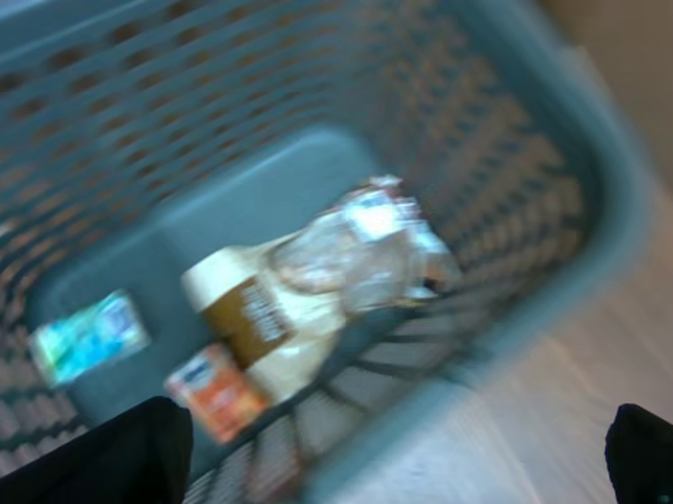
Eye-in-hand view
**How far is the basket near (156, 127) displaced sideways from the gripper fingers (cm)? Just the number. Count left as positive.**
18.5

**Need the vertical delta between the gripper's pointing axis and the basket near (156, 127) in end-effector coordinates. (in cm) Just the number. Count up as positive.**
0.6

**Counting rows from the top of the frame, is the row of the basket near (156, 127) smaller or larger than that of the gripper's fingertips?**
smaller

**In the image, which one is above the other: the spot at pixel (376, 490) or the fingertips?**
the fingertips

